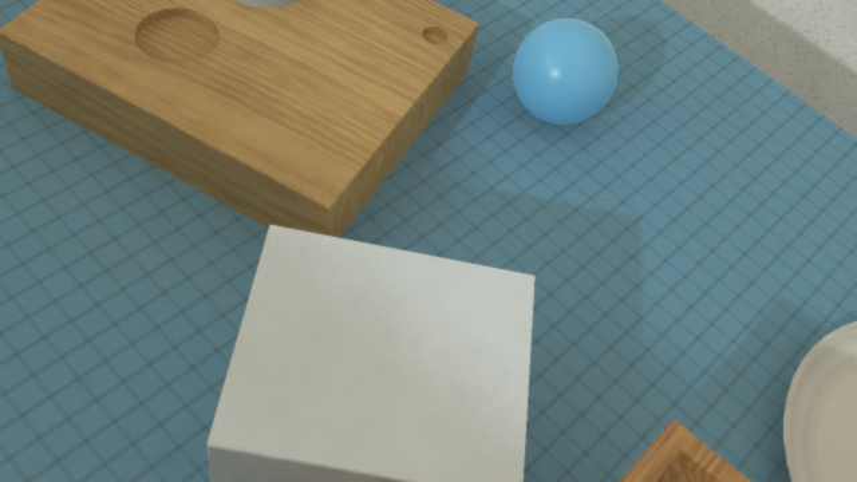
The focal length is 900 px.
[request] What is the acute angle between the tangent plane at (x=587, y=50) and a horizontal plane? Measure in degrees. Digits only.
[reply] 23
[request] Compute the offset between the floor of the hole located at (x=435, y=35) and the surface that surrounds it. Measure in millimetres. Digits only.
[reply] 3
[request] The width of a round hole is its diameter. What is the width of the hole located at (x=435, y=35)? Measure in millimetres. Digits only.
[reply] 12
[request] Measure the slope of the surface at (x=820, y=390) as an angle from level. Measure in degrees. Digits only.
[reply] 19
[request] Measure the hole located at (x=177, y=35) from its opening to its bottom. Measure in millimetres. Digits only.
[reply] 5
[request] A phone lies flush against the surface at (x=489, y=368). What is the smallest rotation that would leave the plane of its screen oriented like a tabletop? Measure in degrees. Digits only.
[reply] 0
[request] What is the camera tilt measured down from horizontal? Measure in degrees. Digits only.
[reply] 53
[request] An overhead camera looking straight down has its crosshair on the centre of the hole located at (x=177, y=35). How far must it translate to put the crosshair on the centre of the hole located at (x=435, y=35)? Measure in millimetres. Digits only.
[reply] 109
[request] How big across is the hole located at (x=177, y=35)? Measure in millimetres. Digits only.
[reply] 33
